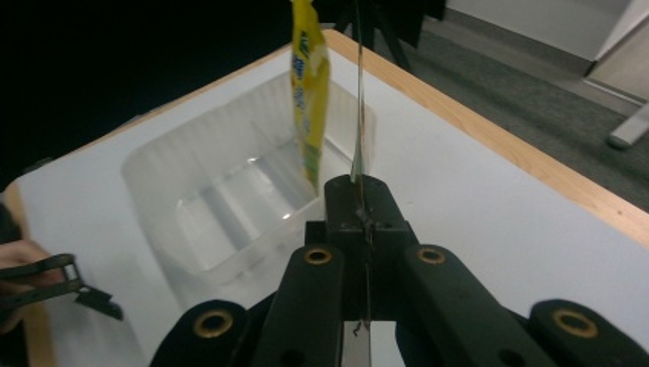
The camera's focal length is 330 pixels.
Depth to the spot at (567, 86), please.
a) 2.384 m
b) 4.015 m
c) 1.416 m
c
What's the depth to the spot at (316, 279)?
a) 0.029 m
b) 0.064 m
b
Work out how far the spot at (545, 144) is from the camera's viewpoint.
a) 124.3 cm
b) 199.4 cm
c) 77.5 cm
a
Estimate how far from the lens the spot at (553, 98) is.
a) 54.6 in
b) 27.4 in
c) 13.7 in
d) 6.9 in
a
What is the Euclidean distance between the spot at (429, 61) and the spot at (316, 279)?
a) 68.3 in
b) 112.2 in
a
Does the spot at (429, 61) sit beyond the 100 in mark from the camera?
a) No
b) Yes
a
